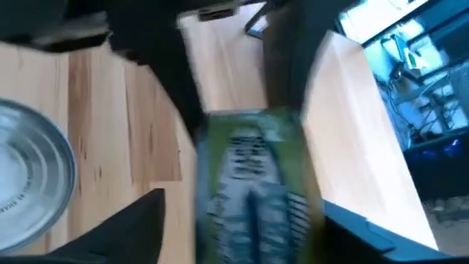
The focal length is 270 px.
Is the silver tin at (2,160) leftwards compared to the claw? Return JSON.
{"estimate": true}
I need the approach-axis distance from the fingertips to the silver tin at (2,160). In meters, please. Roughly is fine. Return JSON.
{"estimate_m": 0.04}
